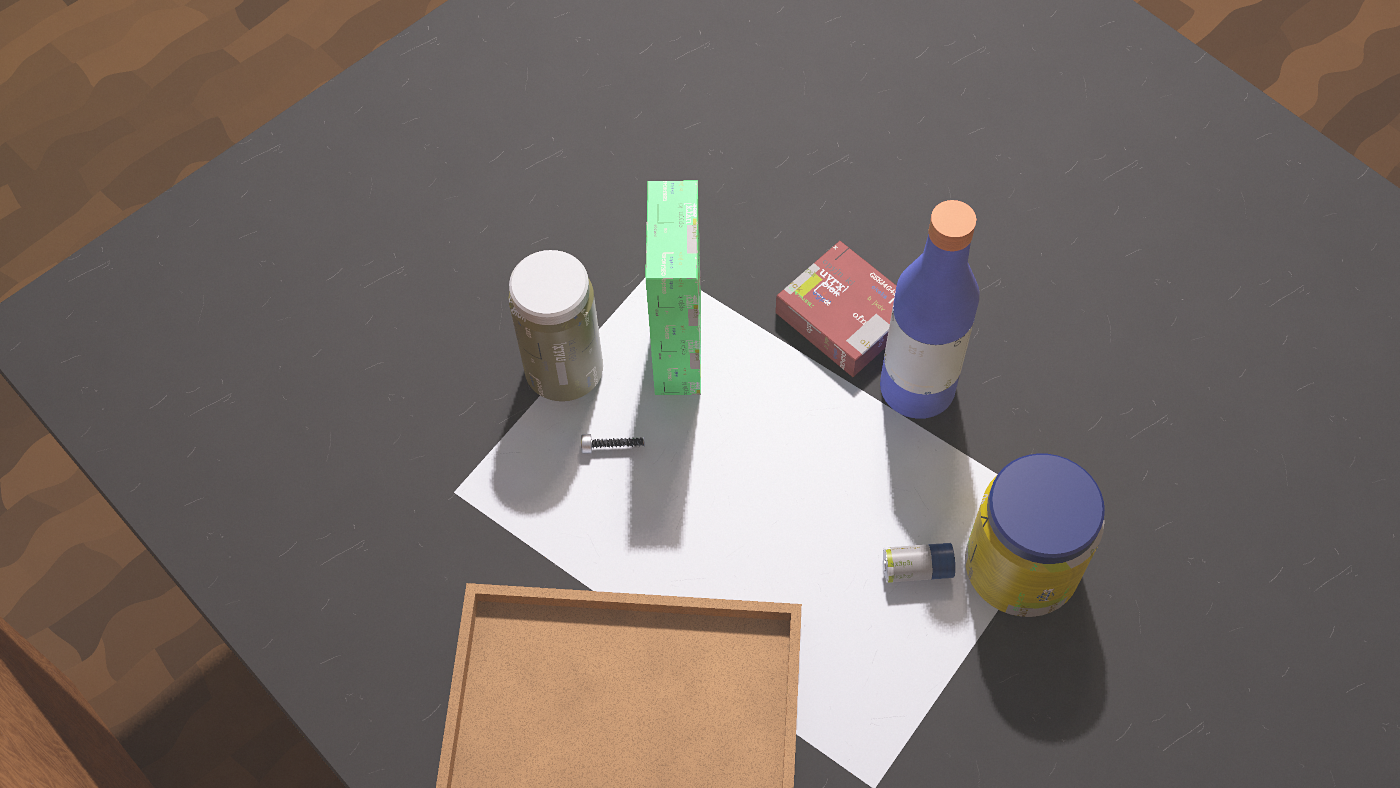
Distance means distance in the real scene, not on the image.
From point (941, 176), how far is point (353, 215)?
50.1cm

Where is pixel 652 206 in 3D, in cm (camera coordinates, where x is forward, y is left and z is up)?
(116.1, 3.4, 13.5)

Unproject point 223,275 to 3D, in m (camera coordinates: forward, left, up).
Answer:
(1.342, 0.396, 0.098)

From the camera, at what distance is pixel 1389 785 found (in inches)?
44.31

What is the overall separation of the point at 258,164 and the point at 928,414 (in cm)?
61.5

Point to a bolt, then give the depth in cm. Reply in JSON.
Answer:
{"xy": [603, 443], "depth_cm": 125.0}

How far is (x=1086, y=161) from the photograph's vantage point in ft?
4.544

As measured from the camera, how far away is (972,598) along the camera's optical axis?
3.923 ft

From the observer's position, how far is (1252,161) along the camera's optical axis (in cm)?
138.2

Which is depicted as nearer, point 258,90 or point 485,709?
point 485,709

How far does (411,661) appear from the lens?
46.43 inches

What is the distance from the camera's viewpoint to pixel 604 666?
1.172m

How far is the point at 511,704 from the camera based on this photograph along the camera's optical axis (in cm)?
115.9

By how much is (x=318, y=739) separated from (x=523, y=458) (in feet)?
0.853

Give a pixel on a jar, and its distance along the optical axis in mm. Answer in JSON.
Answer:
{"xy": [556, 325], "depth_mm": 1179}

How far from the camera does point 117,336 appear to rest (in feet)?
4.316

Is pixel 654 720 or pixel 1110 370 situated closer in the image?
pixel 654 720

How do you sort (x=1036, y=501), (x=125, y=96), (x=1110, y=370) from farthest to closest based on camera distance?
(x=125, y=96)
(x=1110, y=370)
(x=1036, y=501)

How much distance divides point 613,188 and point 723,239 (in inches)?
4.24
